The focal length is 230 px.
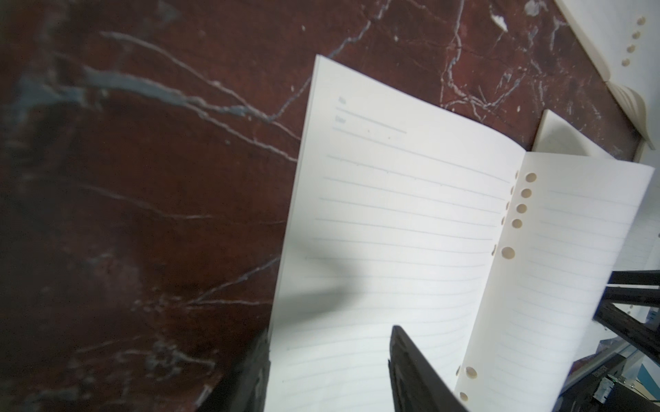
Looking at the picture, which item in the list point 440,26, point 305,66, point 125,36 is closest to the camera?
point 125,36

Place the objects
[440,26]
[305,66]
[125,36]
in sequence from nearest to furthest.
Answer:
[125,36], [305,66], [440,26]

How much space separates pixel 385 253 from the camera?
0.115 m

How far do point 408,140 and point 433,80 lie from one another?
0.028 metres

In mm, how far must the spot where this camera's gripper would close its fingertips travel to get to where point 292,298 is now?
21

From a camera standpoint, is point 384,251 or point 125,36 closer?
point 125,36

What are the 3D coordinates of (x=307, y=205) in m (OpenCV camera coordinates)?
(-0.009, 0.000, 0.092)

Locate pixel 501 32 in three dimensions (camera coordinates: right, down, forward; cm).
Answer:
(8.9, -8.3, 11.9)

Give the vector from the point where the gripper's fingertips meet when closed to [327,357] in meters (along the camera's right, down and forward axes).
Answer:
(-0.001, 0.020, 0.018)

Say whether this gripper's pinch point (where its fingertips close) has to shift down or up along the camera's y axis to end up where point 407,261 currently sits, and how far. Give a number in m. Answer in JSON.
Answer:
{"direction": "up", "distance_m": 0.022}

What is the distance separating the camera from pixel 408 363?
2.88 inches

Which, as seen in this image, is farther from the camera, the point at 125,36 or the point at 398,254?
the point at 398,254

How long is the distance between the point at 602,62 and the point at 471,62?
13.3 cm

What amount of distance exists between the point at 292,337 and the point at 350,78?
0.105 meters

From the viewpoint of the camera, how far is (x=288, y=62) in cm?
7.9

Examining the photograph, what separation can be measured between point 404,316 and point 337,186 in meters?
0.085

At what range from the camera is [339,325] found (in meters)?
0.112

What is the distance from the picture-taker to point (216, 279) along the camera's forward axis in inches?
3.29

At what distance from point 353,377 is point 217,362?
7.3 centimetres

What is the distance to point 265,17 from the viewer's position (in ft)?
0.240

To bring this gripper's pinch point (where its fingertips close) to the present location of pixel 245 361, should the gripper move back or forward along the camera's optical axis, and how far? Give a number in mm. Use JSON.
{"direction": "back", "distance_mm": 21}

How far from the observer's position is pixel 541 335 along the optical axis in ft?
0.470

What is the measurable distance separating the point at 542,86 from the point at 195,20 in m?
0.189

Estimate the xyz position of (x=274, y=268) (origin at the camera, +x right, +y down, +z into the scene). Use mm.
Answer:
(-22, 24, 92)

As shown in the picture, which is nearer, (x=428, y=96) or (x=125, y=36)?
(x=125, y=36)

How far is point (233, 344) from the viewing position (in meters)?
0.091

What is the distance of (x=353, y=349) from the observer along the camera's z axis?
120 millimetres
